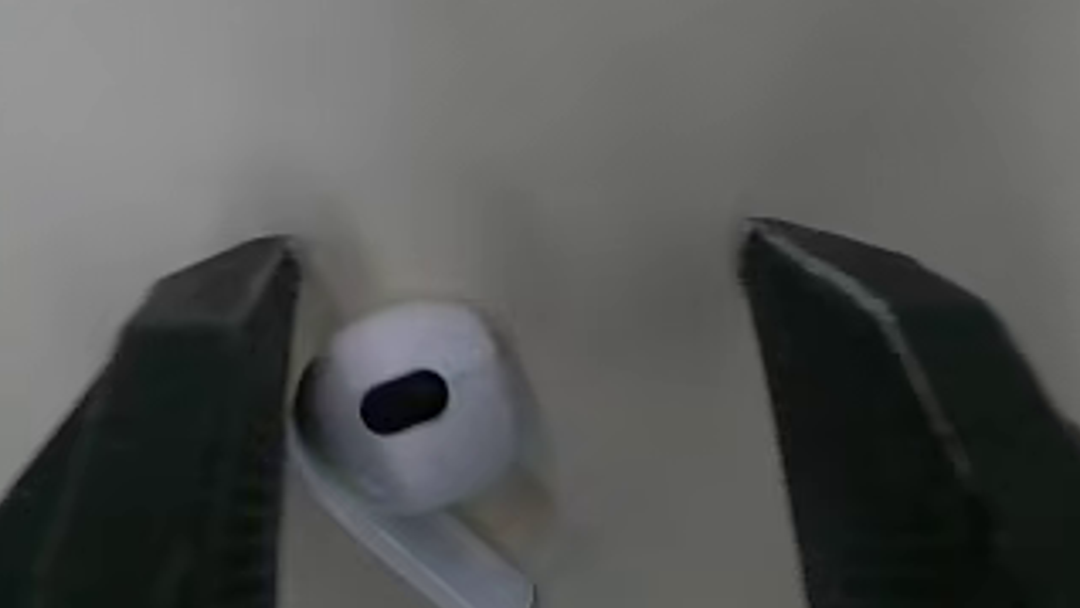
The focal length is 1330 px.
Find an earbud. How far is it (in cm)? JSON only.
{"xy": [405, 405], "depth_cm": 10.3}
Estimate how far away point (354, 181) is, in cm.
10.4
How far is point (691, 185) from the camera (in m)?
0.103
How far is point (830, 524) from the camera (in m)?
0.082
